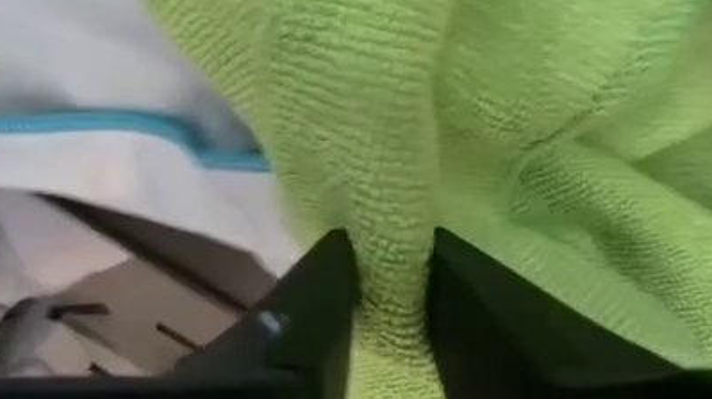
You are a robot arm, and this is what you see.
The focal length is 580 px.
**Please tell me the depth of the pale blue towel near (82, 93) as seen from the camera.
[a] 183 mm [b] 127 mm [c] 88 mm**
a

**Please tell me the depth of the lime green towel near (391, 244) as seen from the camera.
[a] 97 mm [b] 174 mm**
a

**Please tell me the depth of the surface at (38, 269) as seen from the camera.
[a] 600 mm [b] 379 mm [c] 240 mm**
a

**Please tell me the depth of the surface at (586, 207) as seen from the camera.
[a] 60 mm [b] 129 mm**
b

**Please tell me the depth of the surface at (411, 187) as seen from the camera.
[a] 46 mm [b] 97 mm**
b

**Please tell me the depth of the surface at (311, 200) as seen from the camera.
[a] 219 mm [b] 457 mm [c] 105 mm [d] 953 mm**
c

